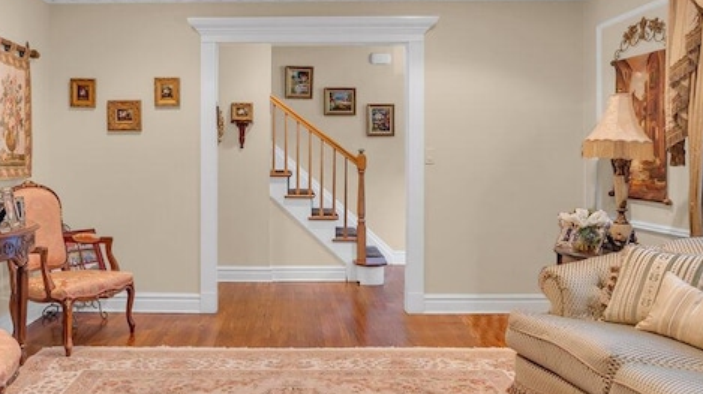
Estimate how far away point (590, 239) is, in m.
3.672
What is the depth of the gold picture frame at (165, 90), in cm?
509.0
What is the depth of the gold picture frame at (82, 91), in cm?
513.3
